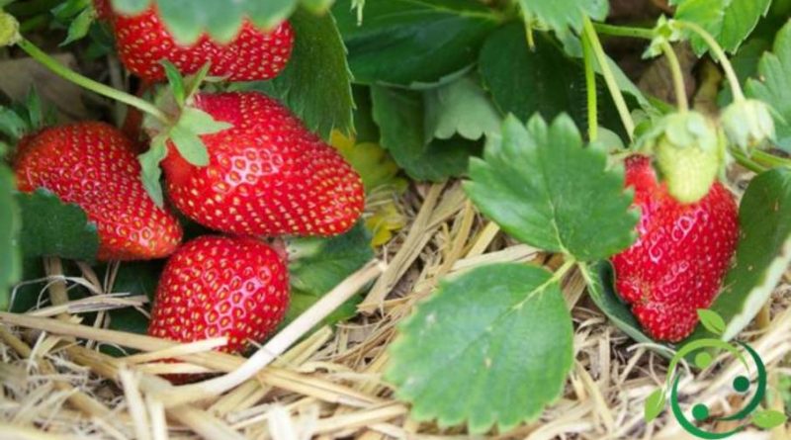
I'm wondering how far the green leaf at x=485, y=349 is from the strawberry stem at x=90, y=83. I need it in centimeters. 11.0
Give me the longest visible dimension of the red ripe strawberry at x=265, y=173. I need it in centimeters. 4.6
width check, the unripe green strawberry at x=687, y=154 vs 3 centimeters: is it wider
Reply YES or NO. NO.
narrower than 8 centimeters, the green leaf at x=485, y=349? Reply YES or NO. YES.
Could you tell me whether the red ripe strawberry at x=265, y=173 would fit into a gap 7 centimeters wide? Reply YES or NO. YES.
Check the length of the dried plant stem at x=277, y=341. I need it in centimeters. 5.7
